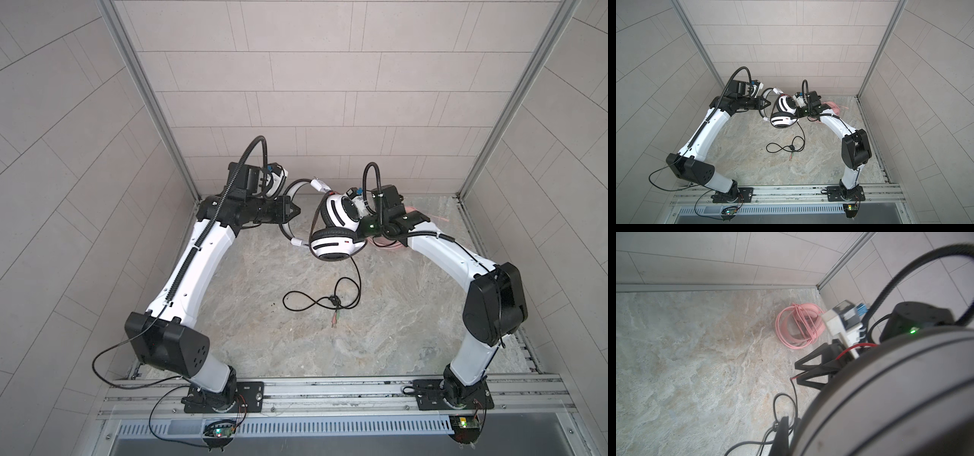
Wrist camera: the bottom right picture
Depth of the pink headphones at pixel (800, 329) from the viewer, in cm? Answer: Depth: 58.1 cm.
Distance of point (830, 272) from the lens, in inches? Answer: Somewhere near 29.1 in.
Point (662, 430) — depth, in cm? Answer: Roughly 27.5 cm.
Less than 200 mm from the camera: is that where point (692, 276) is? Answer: no
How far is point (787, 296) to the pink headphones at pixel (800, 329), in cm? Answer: Straight line: 17.3 cm.
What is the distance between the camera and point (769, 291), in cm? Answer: 56.8 cm from the camera.
